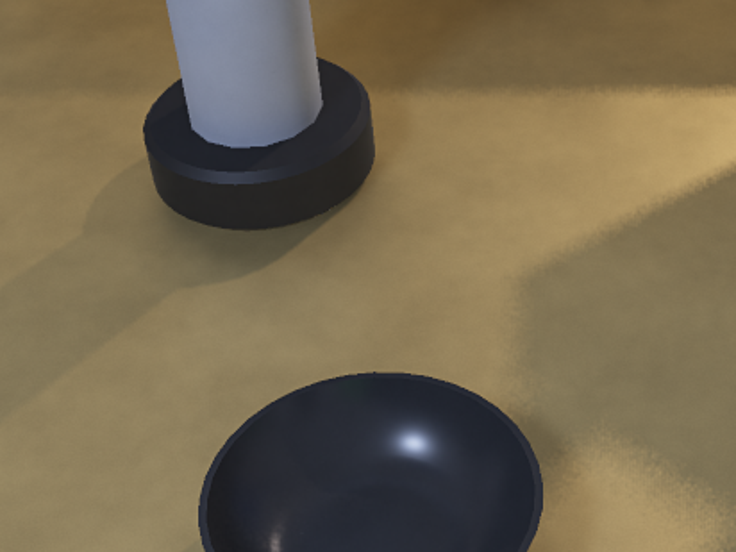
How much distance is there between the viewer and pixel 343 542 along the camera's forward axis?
1.781 ft

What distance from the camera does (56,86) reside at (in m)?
0.81

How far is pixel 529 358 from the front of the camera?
24.18 inches

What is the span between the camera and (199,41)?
0.66 meters

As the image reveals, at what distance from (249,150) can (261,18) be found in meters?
0.07

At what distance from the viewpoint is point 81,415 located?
61.2 cm

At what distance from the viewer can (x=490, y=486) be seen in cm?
54.6

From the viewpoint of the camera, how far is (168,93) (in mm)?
732

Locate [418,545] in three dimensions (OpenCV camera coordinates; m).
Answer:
(0.019, 0.100, 0.538)

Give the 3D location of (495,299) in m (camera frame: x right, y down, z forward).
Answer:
(0.057, 0.010, 0.645)

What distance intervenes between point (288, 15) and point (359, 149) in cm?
7.8

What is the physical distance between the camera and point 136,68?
0.82m

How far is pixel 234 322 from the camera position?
64.8cm

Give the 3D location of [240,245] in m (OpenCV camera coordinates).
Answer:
(-0.061, -0.014, 0.690)
